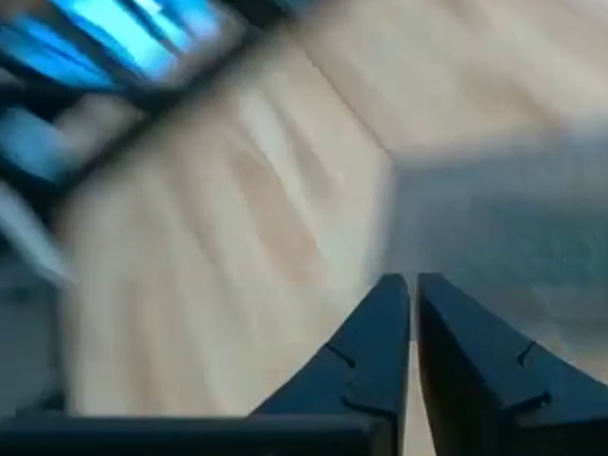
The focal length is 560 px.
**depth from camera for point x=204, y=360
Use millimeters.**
Point x=204, y=360 sits about 455mm away.

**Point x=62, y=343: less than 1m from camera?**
yes

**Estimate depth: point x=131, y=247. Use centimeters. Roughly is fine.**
Close to 57cm.

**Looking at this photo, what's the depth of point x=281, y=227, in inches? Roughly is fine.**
That's 19in.

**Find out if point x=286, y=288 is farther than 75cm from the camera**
no

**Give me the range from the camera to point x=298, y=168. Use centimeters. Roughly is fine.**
It's about 50cm away.

